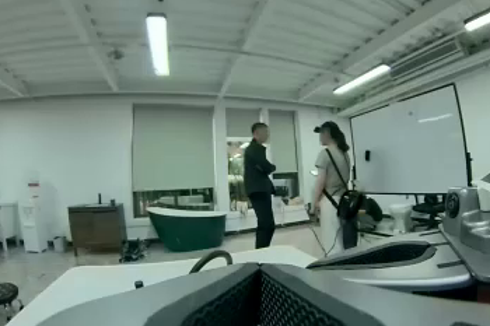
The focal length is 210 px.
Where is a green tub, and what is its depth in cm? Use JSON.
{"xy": [185, 223], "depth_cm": 293.8}
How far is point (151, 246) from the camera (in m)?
3.107
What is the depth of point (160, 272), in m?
1.115
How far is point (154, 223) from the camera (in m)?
2.971
